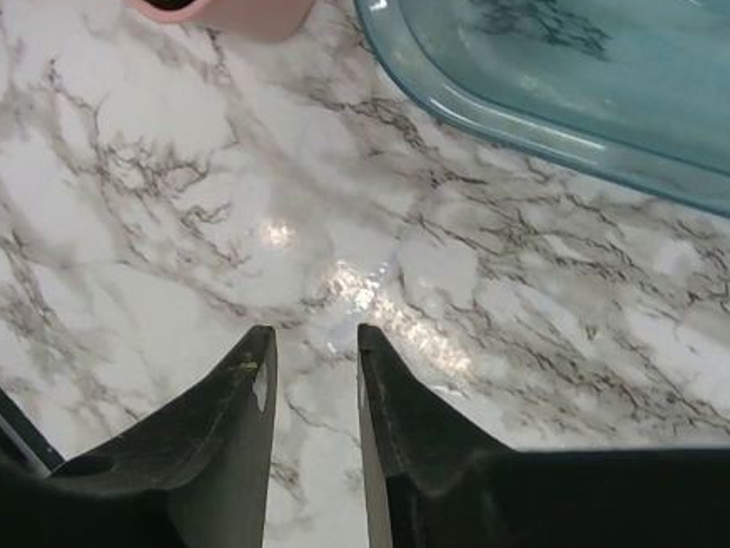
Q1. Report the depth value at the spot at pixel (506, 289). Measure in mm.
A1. 306 millimeters

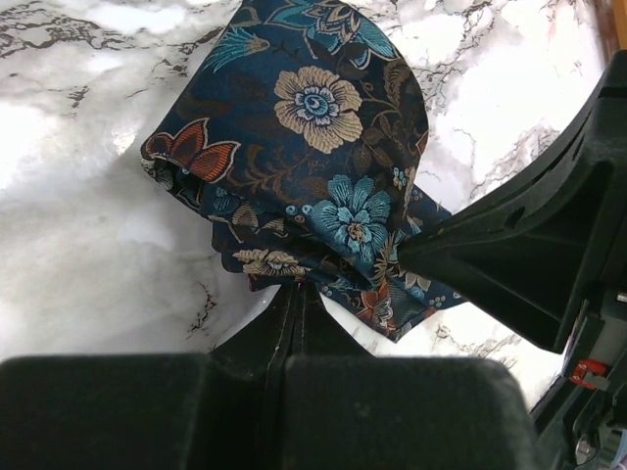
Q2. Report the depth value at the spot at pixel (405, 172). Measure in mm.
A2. 124 millimeters

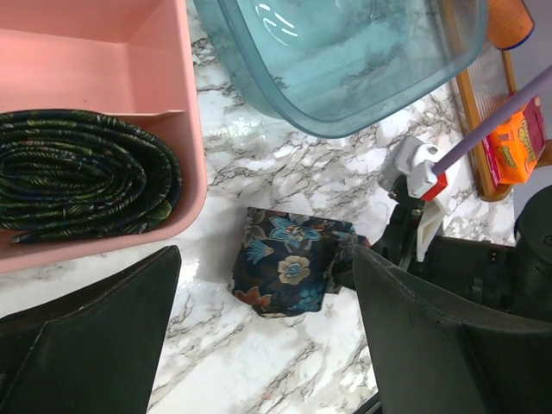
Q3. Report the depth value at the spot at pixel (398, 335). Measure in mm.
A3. 94 millimeters

